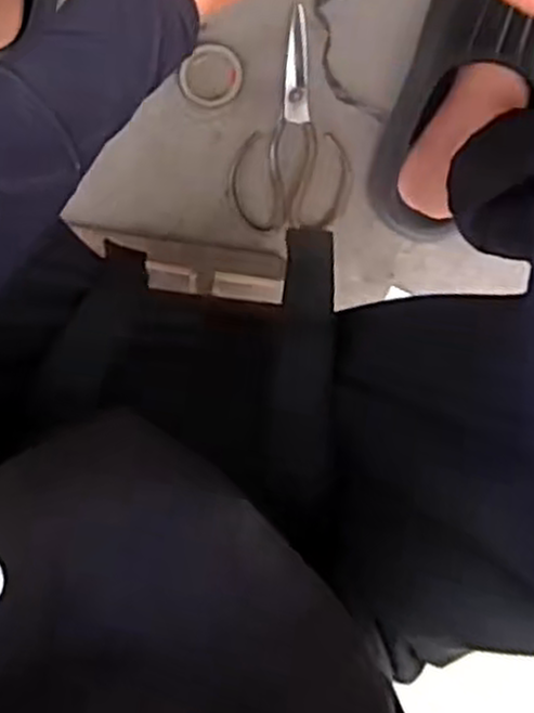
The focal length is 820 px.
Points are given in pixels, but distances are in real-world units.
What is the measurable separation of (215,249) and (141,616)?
493mm

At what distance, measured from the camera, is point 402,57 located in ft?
2.341

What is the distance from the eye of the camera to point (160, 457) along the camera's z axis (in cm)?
35.7

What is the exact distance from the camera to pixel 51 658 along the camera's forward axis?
26.5 cm

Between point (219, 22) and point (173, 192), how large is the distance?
158 millimetres

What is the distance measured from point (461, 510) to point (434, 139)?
323 mm

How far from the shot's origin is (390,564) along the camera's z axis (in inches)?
20.42

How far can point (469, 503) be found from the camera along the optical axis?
1.682ft

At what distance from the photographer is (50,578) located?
285 millimetres

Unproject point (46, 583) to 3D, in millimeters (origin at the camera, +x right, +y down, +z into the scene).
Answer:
(-74, 72, 282)

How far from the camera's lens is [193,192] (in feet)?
2.402

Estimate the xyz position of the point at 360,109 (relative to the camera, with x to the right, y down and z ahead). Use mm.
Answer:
(83, -222, 725)

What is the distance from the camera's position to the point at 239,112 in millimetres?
709

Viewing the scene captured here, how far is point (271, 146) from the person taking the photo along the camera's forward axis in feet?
2.385

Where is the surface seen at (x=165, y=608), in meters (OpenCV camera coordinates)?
(-0.037, 0.082, 0.301)

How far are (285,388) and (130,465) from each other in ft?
0.426
